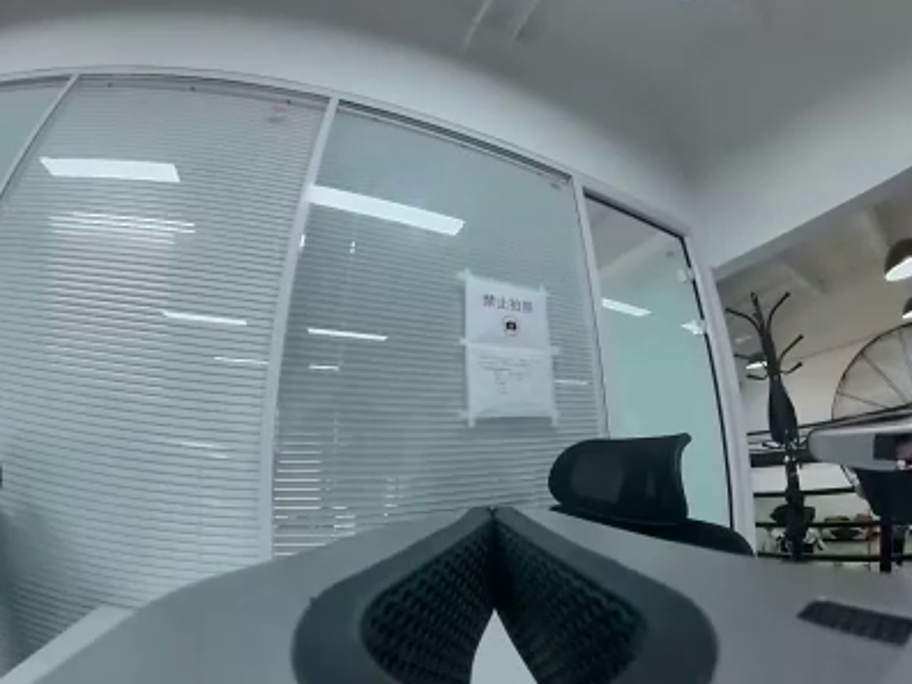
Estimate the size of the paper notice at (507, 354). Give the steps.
Real size ≈ 44.0 cm
Edges: (503, 284), (511, 417)
Size in the image = √((511 − 503)² + (417 − 284)²) = 133 px
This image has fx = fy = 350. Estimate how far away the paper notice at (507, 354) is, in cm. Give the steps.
Distance = focal length × real size ÷ size in the image = 350 × 44.0 ÷ 133 = 115.8 cm
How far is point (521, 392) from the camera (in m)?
1.074
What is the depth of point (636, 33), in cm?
171.8
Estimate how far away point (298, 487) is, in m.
0.727
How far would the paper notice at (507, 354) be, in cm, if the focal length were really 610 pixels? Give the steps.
Distance = focal length × real size ÷ size in the image = 610 × 44.0 ÷ 133 = 201.8 cm
